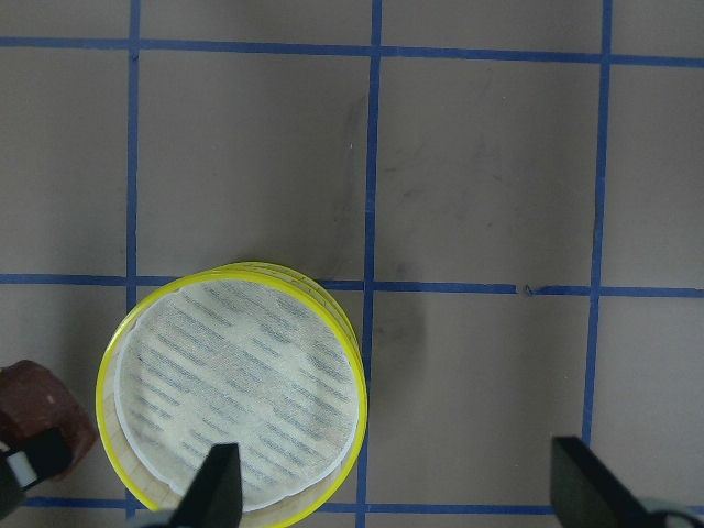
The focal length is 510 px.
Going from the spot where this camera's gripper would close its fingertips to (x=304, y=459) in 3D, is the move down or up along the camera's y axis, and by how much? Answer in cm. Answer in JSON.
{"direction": "down", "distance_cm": 11.7}

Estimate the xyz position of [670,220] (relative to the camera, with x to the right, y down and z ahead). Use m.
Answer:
(0.329, -0.042, 0.535)

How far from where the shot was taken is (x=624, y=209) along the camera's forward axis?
534 mm

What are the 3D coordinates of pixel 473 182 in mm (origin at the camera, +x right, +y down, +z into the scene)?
(120, -82, 529)

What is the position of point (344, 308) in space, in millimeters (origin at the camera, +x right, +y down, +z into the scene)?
(-14, 50, 533)

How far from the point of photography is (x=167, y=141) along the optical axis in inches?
20.46

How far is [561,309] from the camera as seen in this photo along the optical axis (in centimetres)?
53.9

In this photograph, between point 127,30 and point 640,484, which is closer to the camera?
point 127,30

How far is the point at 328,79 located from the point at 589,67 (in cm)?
27.0

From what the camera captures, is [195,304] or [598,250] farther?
[598,250]

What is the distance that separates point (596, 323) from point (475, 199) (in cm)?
18.6

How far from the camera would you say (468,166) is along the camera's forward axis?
0.53 metres

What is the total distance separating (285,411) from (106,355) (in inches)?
6.13

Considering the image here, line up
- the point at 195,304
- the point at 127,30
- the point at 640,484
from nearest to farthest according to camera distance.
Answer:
the point at 195,304, the point at 127,30, the point at 640,484

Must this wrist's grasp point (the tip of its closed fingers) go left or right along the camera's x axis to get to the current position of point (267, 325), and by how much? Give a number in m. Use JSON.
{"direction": "left", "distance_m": 0.090}

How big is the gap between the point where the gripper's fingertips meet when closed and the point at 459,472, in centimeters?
43.2

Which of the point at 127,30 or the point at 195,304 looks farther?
the point at 127,30

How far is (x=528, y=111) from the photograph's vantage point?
1.728 feet

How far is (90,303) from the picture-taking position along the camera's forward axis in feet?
1.73

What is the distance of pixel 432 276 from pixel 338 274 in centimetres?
9.9

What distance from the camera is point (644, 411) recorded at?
547 mm

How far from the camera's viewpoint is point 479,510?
0.55m

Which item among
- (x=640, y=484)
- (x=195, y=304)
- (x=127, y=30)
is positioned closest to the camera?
(x=195, y=304)

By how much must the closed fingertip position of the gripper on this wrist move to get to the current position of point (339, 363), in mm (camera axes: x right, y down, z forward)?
(-28, 30, 284)

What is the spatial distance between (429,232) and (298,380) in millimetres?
203

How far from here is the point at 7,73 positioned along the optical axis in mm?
512

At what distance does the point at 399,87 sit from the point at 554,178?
0.19 metres
